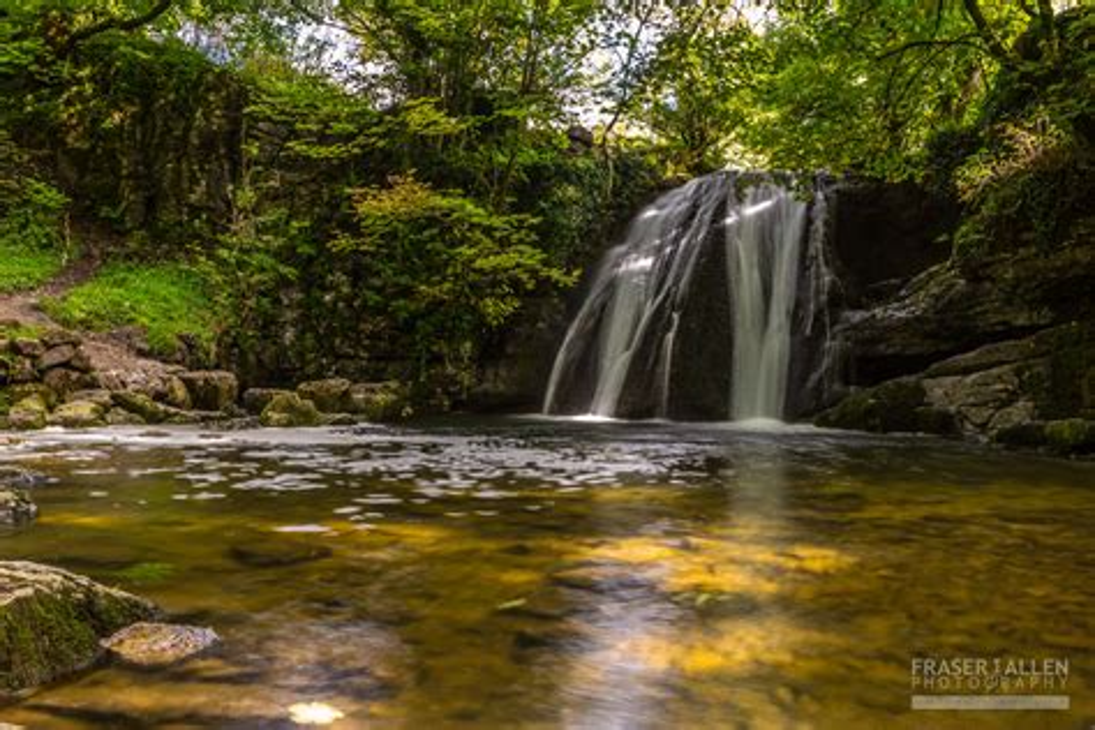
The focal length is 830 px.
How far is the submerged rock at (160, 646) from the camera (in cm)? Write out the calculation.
Opposite edges: (101, 642), (218, 642)
Physical size ≈ 37.1 cm
Size in pixels = 218 − 101 = 117 px
Distance = focal length × physical size / size in pixels = 830 × 37.1 / 117 = 263.2 cm
